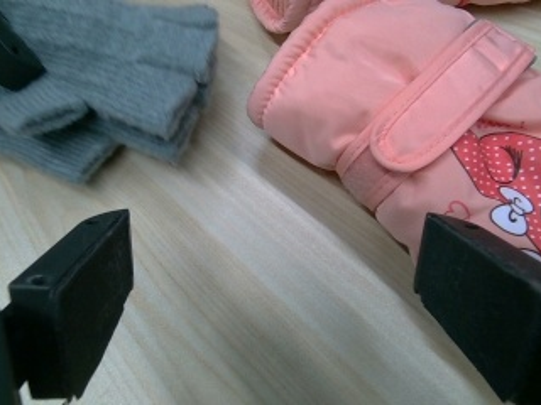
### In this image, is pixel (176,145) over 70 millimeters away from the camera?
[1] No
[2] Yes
[2]

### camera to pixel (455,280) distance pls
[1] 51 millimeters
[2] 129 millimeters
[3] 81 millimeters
[3]

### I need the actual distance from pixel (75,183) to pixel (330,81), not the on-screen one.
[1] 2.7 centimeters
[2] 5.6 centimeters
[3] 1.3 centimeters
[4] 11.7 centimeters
[4]

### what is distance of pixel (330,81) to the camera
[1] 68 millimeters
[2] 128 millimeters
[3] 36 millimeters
[2]

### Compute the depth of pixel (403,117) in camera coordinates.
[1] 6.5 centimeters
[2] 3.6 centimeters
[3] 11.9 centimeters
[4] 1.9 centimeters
[3]

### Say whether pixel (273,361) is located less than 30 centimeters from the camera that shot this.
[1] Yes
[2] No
[1]

